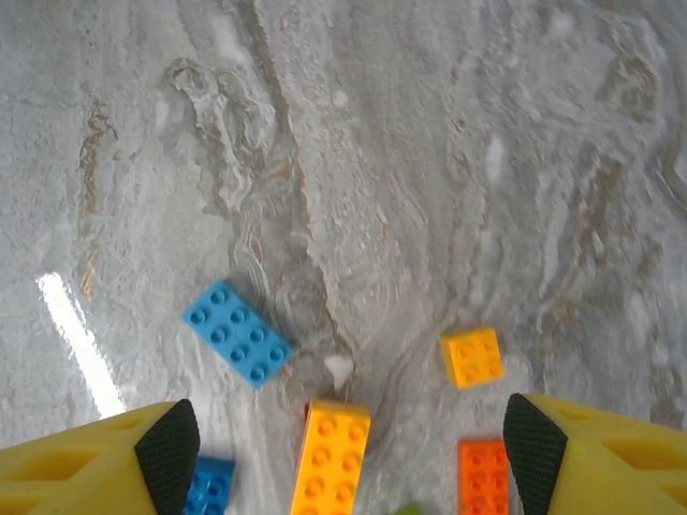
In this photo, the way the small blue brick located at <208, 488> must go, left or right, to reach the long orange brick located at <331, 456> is right.
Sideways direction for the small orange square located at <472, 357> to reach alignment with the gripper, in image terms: left.
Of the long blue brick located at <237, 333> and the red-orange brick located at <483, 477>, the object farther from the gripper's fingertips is the red-orange brick.
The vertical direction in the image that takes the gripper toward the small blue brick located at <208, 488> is down.
